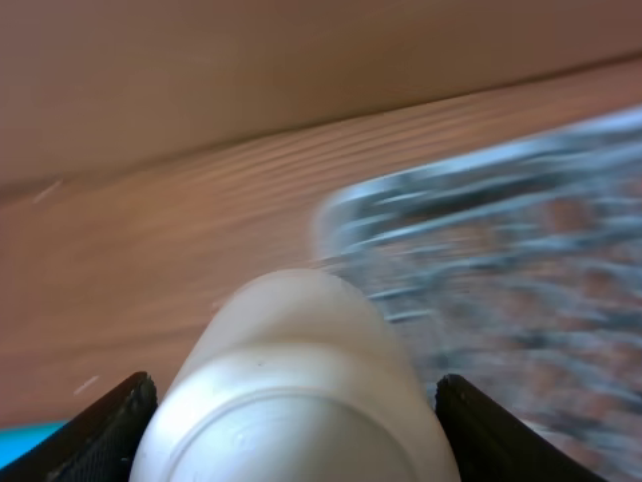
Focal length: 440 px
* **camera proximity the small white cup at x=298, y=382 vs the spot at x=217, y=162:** The small white cup at x=298, y=382.
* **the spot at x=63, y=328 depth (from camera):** 37 centimetres.
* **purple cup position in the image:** No purple cup in this image.
